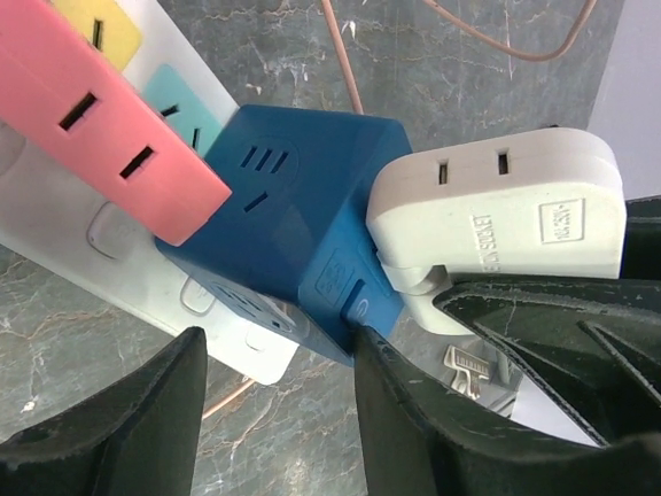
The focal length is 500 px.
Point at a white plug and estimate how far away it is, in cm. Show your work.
Pixel: (503, 206)
Endpoints: (382, 264), (620, 179)
Span in the image = sqrt((620 - 382)**2 + (264 - 179)**2) = 253 px
Physical span ~ 5.6 cm
Distance from the camera = focal length * physical span / span in the image = 500 * 5.6 / 253 = 11.1 cm
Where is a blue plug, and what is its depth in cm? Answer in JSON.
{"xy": [280, 253], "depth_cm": 12.5}
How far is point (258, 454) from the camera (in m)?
0.286
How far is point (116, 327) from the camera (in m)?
0.190
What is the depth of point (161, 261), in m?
0.159
